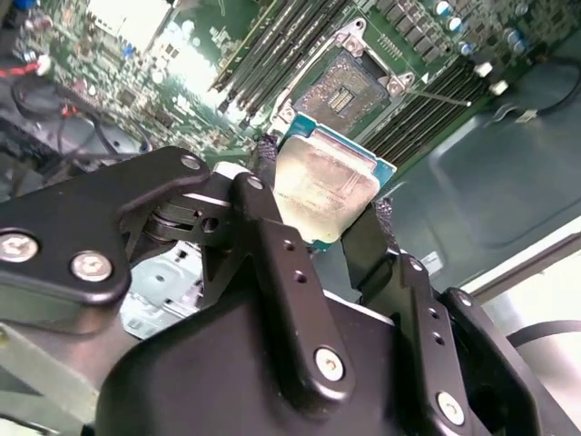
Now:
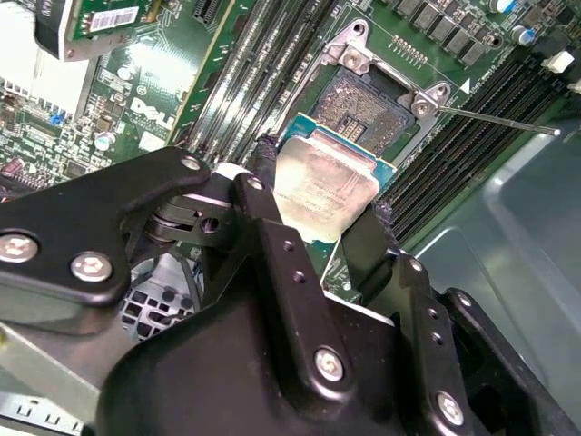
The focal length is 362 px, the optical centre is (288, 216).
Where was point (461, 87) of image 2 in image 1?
[422, 78]
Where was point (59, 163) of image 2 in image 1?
[116, 88]
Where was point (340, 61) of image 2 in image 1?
[344, 45]
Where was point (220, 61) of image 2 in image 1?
[262, 29]
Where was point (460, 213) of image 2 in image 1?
[411, 172]
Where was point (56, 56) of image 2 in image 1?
[171, 3]
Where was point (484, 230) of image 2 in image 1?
[425, 182]
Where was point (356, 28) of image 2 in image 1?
[357, 24]
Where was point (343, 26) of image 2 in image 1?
[349, 21]
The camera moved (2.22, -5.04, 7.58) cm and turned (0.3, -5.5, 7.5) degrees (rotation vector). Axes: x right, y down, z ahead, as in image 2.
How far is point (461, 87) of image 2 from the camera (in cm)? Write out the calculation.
In image 1: (422, 78)
Lens distortion: small
Corrected for the turn = (422, 78) rotated by (-0.3, 5.5, -7.5) degrees = (442, 56)
Parallax in y = 56 - 87 = -31 px
Pixels from centre = 56 - 216 = -160 px
Depth = (focal length * move down - pixels from centre * move ahead) / parallax = (362 * (-5.04) - (-160) * 7.58) / (-31) = (-1824.48 - (-1212.8)) / (-31) = -611.68 / (-31) = 19.7 cm
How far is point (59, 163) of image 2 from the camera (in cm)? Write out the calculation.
In image 1: (116, 88)
Lens distortion: small
Corrected for the turn = (116, 88) rotated by (-0.3, 5.5, -7.5) degrees = (143, 116)
Parallax in x = 143 - 59 = 84 px
Pixels from centre = 143 - 288 = -145 px
Depth = (focal length * move right - pixels from centre * move ahead) / parallax = (362 * 2.22 - (-145) * 7.58) / 84 = (803.64 - (-1099.1)) / 84 = 1902.74 / 84 = 22.7 cm
